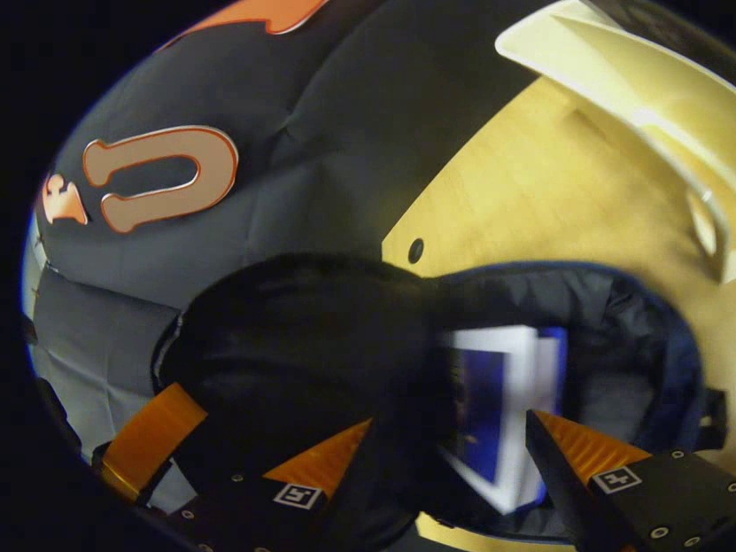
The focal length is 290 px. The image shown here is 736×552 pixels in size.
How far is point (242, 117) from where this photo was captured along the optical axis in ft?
1.10

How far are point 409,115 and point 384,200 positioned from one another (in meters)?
0.21

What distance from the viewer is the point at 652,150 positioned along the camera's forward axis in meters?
0.14

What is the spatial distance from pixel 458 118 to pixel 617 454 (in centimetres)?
52.9

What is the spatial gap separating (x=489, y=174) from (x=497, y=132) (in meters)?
0.10

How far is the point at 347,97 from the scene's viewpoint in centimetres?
35.2

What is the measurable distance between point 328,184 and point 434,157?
0.20m

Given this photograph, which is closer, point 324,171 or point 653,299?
point 653,299

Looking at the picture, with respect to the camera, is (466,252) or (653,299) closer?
(653,299)

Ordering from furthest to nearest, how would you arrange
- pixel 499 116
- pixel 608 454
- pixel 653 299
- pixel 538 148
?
pixel 499 116 > pixel 538 148 > pixel 653 299 > pixel 608 454

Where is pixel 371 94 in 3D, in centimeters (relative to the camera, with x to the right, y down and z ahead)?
(-1.6, -31.1, 35.2)

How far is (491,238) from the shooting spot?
1.148 feet

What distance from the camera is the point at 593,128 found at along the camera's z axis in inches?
8.41

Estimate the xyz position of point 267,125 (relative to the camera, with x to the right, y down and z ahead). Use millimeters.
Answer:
(-172, -260, 365)

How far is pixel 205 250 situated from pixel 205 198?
0.470 feet

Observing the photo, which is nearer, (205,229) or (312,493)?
(312,493)

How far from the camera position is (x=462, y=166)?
451mm

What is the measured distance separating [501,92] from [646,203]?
0.34m

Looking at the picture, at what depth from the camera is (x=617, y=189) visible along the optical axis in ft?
0.61

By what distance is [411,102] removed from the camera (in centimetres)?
37.3

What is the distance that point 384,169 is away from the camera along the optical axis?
0.49m

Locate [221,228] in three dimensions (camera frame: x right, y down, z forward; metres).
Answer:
(-0.316, -0.116, 0.542)

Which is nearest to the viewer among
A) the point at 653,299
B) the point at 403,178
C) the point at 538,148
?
the point at 653,299
